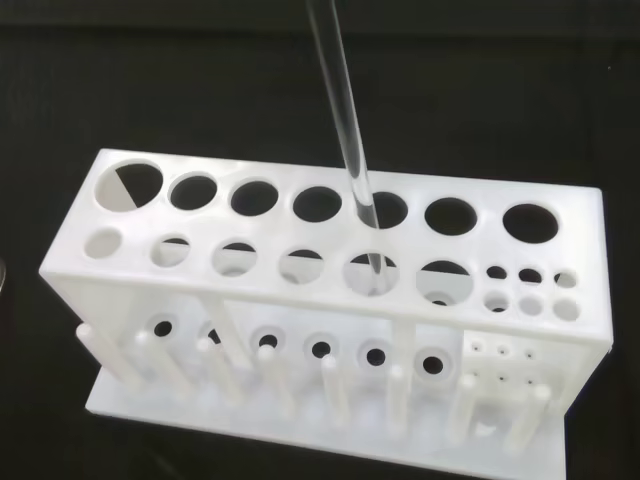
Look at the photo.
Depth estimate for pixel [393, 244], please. 24.7 cm
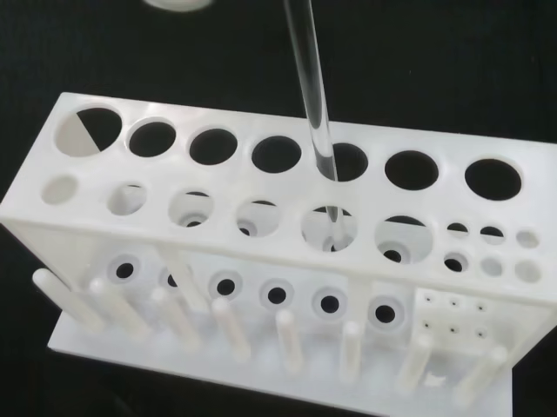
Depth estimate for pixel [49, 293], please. 23.2 cm
